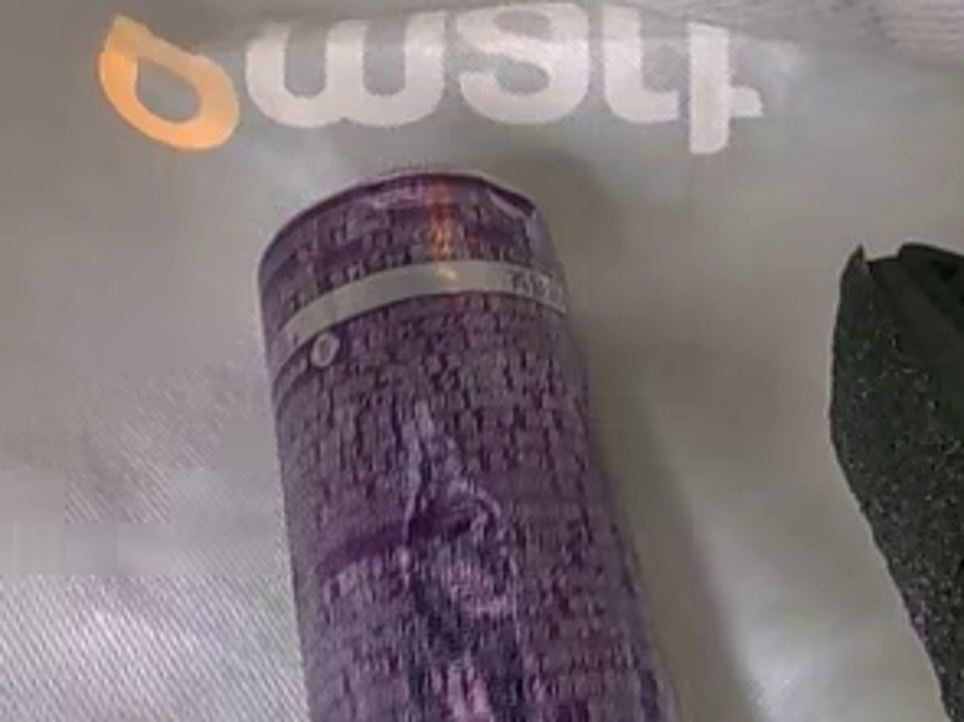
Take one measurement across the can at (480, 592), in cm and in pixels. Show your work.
Actual size ~ 5.3 cm
Edge pixels: (300, 613), (634, 575)
Size in the image = sqrt((634 - 300)**2 + (613 - 575)**2) = 336 px
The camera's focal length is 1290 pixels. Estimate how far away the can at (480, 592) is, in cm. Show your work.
Distance = focal length * actual size / size in the image = 1290 * 5.3 / 336 = 20.3 cm
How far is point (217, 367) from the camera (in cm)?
24.8
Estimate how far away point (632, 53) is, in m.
0.282
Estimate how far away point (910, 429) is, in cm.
9.7
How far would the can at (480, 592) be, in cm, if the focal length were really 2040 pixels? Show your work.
Distance = focal length * actual size / size in the image = 2040 * 5.3 / 336 = 32.2 cm
